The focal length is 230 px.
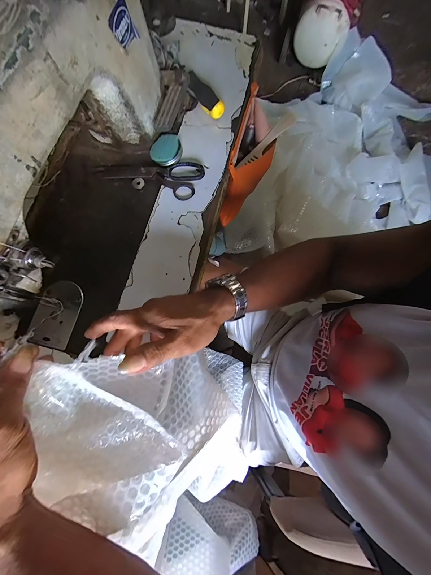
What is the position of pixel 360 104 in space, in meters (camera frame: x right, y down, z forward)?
(0.756, -0.952, 1.216)

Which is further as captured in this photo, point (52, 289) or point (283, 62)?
point (283, 62)

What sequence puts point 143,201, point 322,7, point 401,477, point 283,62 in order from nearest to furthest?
point 401,477
point 143,201
point 322,7
point 283,62

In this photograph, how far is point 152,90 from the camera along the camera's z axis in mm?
368

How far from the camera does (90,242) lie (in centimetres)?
38.4

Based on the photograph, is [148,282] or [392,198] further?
[392,198]

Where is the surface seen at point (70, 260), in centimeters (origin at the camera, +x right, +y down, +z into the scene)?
(-23.5, -4.3, 37.6)

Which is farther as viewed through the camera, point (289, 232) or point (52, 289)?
point (289, 232)

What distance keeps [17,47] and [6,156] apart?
0.083m

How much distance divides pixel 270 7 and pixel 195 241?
7.409ft

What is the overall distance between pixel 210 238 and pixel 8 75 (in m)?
0.280

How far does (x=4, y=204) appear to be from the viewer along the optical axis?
0.663 ft

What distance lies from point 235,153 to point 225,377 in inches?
18.07

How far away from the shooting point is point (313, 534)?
1.227ft

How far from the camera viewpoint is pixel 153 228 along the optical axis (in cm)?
37.7

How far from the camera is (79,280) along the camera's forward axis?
14.81 inches

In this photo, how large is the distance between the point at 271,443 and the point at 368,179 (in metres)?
1.229

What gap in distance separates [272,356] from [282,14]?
94.61 inches

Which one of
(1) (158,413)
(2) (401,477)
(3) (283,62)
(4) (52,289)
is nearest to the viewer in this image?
(2) (401,477)

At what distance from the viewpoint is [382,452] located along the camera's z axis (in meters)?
0.211

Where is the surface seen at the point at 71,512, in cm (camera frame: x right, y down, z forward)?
(-13.8, 21.6, 22.4)

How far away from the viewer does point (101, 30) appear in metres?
0.250

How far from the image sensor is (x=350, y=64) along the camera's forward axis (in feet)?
4.016
